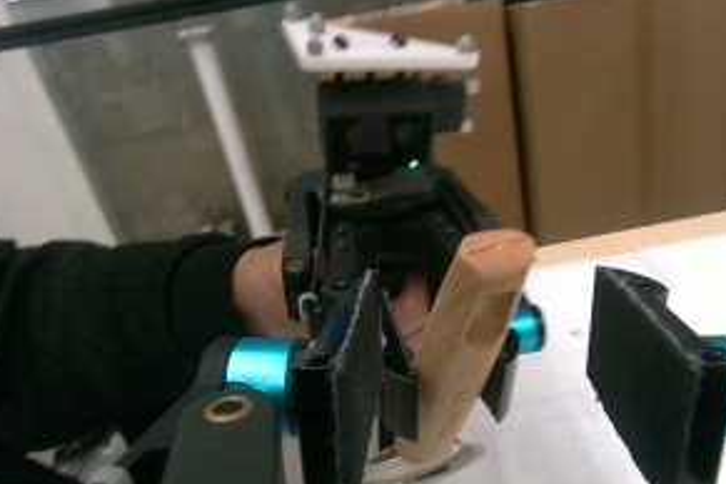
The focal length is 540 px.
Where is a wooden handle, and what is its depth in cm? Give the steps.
Pixel: (465, 328)
Endpoints: (425, 331), (494, 358)
Span in the image = √((494 − 425)² + (358 − 331)²) = 74 px
Real span ≈ 1.7 cm
Distance from the camera = focal length × real span ÷ span in the image = 540 × 1.7 ÷ 74 = 12.4 cm
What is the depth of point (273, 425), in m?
0.063
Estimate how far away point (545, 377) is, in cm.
39.7
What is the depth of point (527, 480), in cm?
31.3
